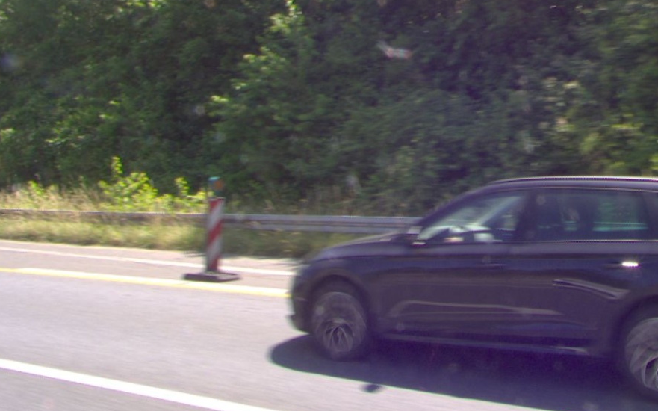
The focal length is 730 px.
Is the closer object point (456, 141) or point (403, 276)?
point (403, 276)

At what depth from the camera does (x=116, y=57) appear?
26956 mm

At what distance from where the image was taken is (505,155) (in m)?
14.1

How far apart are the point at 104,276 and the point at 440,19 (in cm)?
1338

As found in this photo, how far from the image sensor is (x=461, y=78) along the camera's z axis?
18.5 meters

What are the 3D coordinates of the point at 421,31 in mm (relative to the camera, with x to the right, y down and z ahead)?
(2427, -4368, 18940)

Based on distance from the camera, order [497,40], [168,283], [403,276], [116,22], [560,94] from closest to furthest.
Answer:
[403,276] < [168,283] < [560,94] < [497,40] < [116,22]

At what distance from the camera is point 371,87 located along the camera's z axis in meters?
19.4

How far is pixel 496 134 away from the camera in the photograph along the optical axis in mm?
14460

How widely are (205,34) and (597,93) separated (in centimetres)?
1441

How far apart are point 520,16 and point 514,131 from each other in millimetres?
3139

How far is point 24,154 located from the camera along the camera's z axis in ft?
89.6

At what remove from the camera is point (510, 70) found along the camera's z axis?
56.9ft

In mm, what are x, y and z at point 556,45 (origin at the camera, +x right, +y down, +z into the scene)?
(5398, -3644, 16709)

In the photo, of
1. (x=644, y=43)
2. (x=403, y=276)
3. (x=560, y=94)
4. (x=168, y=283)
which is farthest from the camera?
(x=560, y=94)

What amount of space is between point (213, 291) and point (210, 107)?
14.4 m

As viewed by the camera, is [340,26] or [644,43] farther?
[340,26]

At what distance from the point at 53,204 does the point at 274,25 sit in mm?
8212

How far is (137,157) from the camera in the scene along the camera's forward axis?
2513 cm

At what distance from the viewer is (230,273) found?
1145 cm

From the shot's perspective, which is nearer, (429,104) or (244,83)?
(429,104)

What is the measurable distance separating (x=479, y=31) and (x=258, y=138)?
21.9 ft

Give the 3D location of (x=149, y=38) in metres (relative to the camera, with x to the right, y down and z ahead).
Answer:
(-6.12, -5.63, 26.93)
